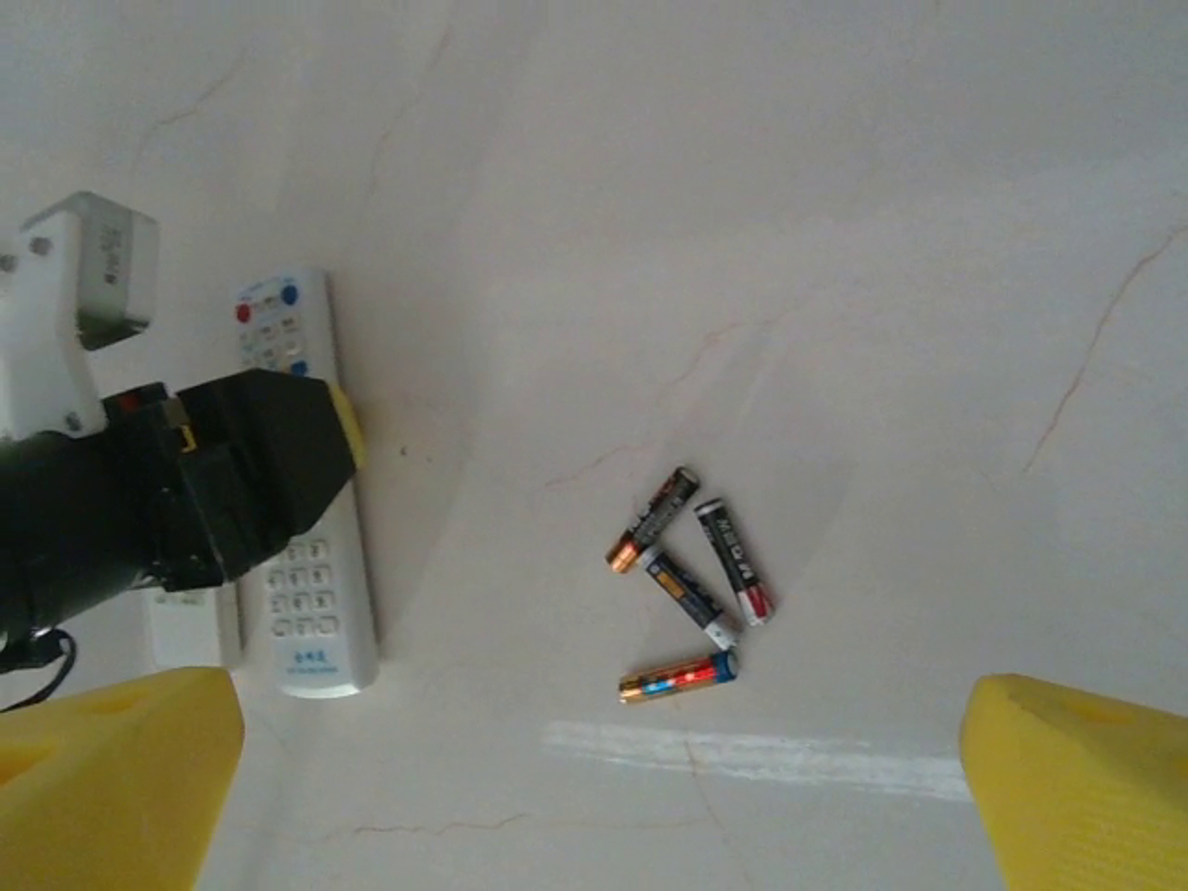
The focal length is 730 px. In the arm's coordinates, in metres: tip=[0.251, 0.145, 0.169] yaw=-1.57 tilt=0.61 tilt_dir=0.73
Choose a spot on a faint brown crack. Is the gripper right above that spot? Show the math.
Faint brown crack: at (1136, 270)
Going straight down, the gripper lands at: (804, 538)
Error right in the picture ≈ 0.087 m
Error up in the picture ≈ 0.080 m
Picture right, in the arm's axes = (cos(yaw), sin(yaw)) = (cos(-1.57), sin(-1.57)) = (0.001, -1.000)
Picture up, in the arm's axes = (-sin(yaw), cos(yaw)) = (1.000, 0.001)
Move = error right · picture right + error up · picture up = 0.087 · (0.001, -1.000) + 0.080 · (1.000, 0.001) = (0.080, -0.087) m
Target = tip + move = (0.251, 0.145) + (0.080, -0.087) = (0.331, 0.058) m
Distance to move = √(0.080² + (-0.087)²) = 0.118 m
Lined up (within 0.02 m)? 0.118 ≥ 0.02, so no
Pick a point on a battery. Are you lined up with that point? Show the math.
Battery: at (715, 520)
Going straight down, the gripper lands at: (804, 538)
Error right in the picture ≈ -0.028 m
Error up in the picture ≈ 0.005 m
Picture right, in the arm's axes = (cos(yaw), sin(yaw)) = (cos(-1.57), sin(-1.57)) = (0.001, -1.000)
Picture up, in the arm's axes = (-sin(yaw), cos(yaw)) = (1.000, 0.001)
Move = error right · picture right + error up · picture up = -0.028 · (0.001, -1.000) + 0.005 · (1.000, 0.001) = (0.005, 0.028) m
Target = tip + move = (0.251, 0.145) + (0.005, 0.028) = (0.256, 0.173) m
Distance to move = √(0.005² + 0.028²) = 0.028 m
Lined up (within 0.02 m)? 0.028 ≥ 0.02, so no
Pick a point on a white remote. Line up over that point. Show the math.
White remote: at (316, 583)
Going straight down, the gripper lands at: (804, 538)
Error right in the picture ≈ -0.199 m
Error up in the picture ≈ -0.031 m
Picture right, in the arm's axes = (cos(yaw), sin(yaw)) = (cos(-1.57), sin(-1.57)) = (0.001, -1.000)
Picture up, in the arm's axes = (-sin(yaw), cos(yaw)) = (1.000, 0.001)
Move = error right · picture right + error up · picture up = -0.199 · (0.001, -1.000) + (-0.031) · (1.000, 0.001) = (-0.031, 0.199) m
Target = tip + move = (0.251, 0.145) + (-0.031, 0.199) = (0.220, 0.344) m
Distance to move = √((-0.031)² + 0.199²) = 0.201 m
Already lined up (within 0.02 m)? 0.201 ≥ 0.02, so no
